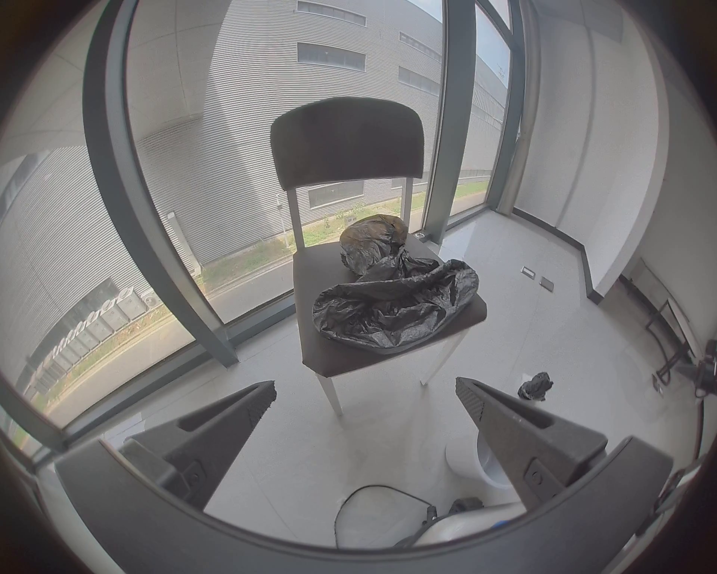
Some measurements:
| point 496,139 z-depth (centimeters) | 150.4 |
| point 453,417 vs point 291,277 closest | point 453,417 |
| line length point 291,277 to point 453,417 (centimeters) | 88.8 |
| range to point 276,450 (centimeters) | 48.5 |
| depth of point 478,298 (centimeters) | 38.1 |
